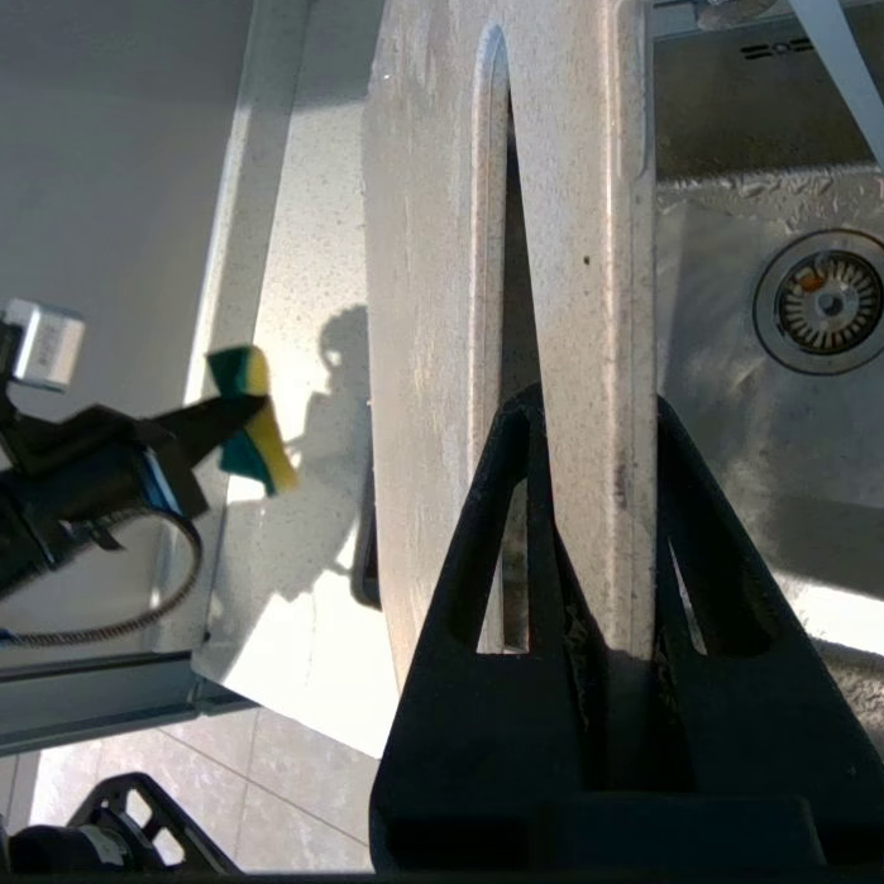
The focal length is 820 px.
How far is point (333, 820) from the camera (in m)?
1.683
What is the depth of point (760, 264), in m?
0.672
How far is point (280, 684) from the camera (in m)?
0.636
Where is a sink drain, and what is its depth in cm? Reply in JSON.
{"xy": [830, 297], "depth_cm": 63.7}
